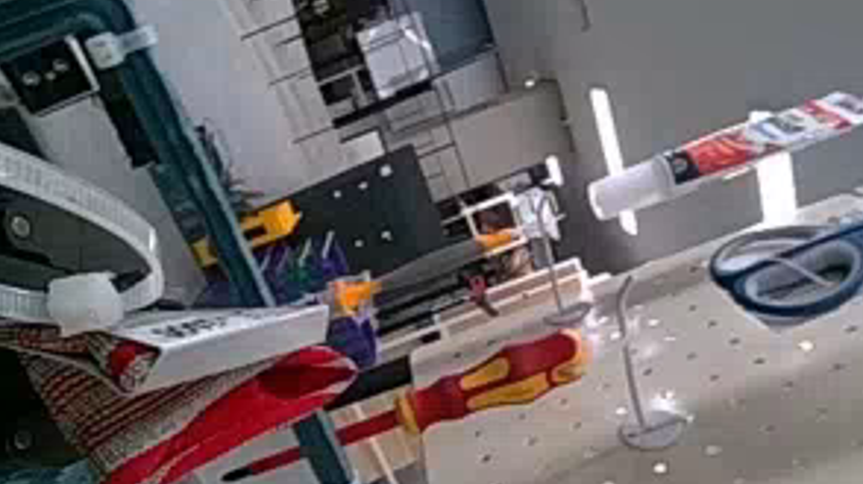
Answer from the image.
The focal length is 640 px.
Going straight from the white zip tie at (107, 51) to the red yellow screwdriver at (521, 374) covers 220 mm.
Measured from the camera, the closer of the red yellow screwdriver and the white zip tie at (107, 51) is the white zip tie.
